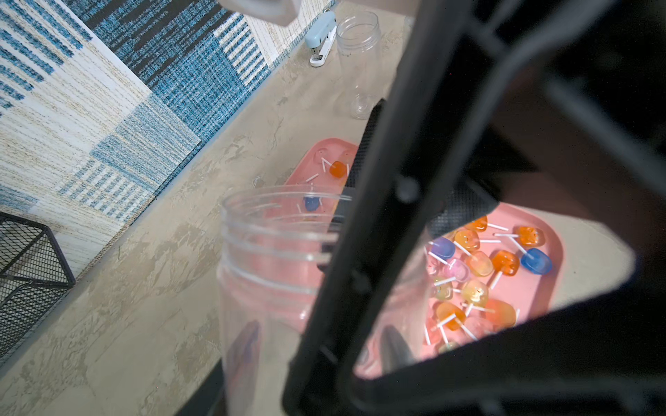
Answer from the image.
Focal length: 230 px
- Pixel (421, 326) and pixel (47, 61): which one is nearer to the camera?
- pixel (421, 326)
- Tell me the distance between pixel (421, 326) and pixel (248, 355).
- 7.8in
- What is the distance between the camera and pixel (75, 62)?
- 11.9in
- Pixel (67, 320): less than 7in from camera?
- no
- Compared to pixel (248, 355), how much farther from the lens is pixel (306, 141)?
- 11.9in
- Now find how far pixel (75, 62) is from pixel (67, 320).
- 13.9in
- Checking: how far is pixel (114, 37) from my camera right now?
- 12.6in
